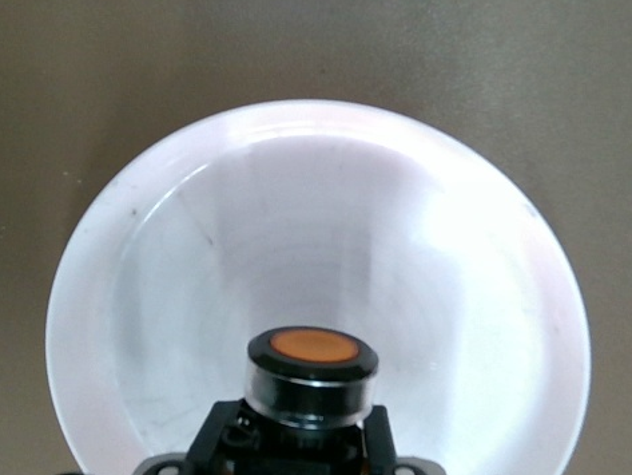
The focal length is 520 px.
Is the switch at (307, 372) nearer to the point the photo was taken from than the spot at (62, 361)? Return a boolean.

True

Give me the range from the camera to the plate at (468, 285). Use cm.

~17.7 centimetres.

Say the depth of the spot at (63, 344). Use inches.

~7.3 inches.

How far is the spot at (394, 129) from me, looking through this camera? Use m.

~0.161 metres.

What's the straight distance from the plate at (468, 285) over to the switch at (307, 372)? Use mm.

~78 millimetres.

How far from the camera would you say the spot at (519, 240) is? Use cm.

~16.6 centimetres.

